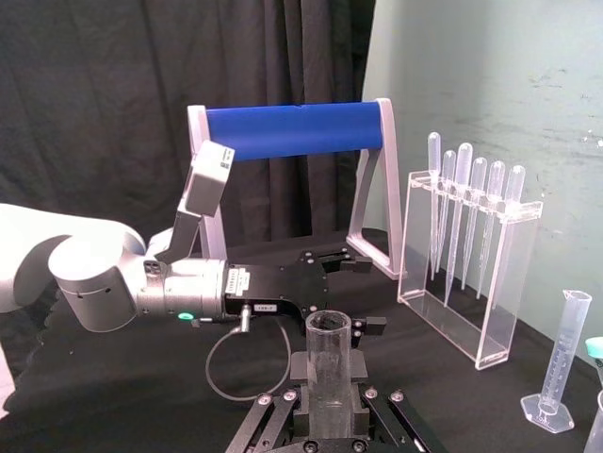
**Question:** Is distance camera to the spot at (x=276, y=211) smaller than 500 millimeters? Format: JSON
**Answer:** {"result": false}

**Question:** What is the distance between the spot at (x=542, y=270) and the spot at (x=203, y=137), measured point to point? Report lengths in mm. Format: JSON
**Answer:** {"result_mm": 734}

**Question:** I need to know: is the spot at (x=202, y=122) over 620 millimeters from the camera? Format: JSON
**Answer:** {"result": false}

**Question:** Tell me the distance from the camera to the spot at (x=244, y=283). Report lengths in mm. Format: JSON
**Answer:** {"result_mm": 358}

